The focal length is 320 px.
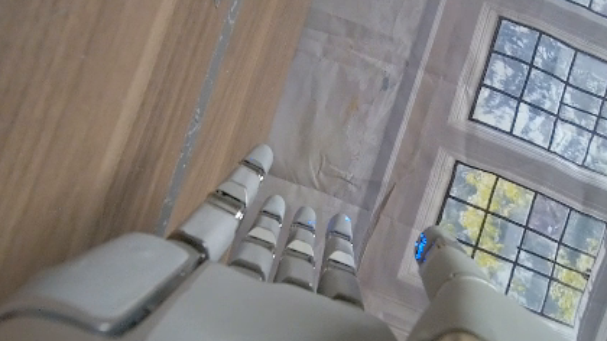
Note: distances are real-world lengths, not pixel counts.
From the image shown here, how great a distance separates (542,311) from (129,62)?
607 millimetres

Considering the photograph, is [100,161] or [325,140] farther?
[325,140]

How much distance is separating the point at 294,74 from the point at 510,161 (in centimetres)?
37.1

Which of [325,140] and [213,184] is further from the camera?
[325,140]

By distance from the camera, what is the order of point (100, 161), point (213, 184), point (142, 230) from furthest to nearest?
point (213, 184)
point (142, 230)
point (100, 161)

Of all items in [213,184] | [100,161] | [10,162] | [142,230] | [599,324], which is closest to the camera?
[10,162]

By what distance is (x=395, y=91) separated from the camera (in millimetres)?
527

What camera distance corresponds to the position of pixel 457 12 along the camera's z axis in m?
0.544

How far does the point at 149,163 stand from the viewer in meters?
0.210

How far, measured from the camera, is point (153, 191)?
0.731 ft

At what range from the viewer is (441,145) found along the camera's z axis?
0.505 meters

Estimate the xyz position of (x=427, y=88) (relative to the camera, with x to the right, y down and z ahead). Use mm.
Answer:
(198, -117, 523)

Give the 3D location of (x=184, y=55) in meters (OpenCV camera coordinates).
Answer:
(-0.076, -0.066, 0.220)

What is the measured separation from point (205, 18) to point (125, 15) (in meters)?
0.081

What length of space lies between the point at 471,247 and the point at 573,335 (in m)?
0.217

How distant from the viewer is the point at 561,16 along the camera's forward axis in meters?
0.539

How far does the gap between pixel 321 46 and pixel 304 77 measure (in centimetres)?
5.6

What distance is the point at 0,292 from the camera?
127 millimetres

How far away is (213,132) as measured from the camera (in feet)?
0.986

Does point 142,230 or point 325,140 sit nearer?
point 142,230

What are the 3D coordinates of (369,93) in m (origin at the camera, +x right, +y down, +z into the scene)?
(0.107, -0.112, 0.531)

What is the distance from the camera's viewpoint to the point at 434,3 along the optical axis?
21.66 inches

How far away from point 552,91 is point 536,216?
188 millimetres
